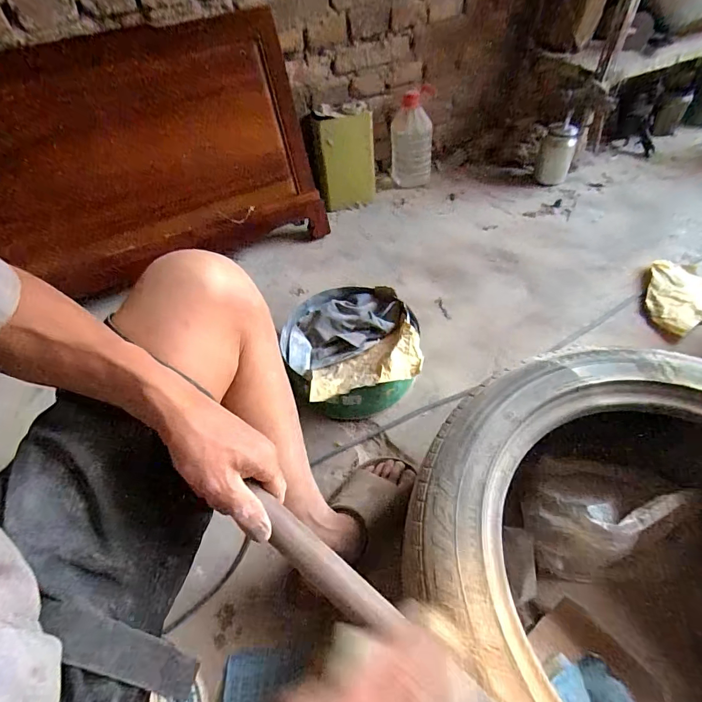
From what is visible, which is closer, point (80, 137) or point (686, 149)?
point (80, 137)

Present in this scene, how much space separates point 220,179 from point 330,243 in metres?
0.32

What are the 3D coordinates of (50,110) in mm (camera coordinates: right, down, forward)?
(-647, -519, 849)

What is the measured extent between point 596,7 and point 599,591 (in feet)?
4.46

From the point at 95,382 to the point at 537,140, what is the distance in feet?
4.65

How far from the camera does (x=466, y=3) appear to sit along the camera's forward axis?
40.36 inches

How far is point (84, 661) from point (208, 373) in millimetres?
231

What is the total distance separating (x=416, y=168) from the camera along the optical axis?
1251 millimetres

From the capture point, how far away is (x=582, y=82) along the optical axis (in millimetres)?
1119

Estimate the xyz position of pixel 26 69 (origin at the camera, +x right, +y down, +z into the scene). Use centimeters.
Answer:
(-65.8, -57.1, 79.9)

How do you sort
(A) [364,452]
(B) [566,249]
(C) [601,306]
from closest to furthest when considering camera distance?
1. (A) [364,452]
2. (C) [601,306]
3. (B) [566,249]

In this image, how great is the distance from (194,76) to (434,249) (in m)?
0.67

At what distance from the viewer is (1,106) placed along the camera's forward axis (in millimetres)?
814

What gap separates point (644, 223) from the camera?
3.356 feet

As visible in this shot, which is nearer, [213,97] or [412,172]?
[213,97]

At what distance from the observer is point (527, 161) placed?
1296mm

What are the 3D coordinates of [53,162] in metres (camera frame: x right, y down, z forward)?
(-0.681, -0.433, 0.903)

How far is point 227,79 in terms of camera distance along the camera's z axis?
2.852ft

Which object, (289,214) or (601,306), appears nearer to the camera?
(601,306)

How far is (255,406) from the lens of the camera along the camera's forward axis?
417mm

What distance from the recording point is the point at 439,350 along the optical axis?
2.779 ft

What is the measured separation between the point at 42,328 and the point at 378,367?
0.47 metres

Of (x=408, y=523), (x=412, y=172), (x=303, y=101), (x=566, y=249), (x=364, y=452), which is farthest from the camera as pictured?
(x=412, y=172)
